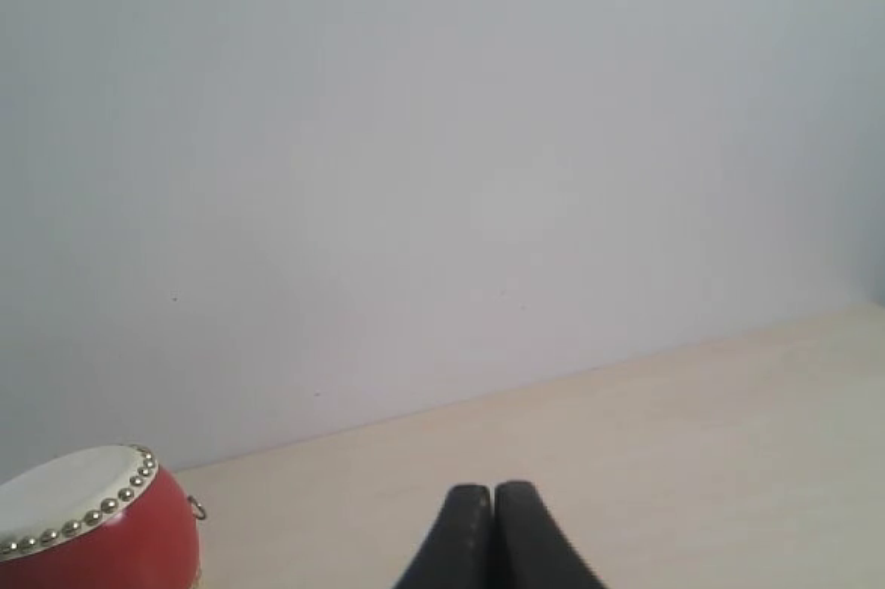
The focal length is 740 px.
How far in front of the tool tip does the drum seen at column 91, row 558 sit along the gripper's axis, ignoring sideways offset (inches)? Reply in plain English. Moving straight along its axis, the tool tip reaches the level of the drum seen at column 91, row 558 after 10.7 inches.
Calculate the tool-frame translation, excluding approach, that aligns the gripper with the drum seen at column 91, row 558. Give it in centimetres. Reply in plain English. The sideways and vertical offset from the gripper's axis to the drum seen at column 91, row 558 is 22.9 centimetres to the left and 20.6 centimetres down.
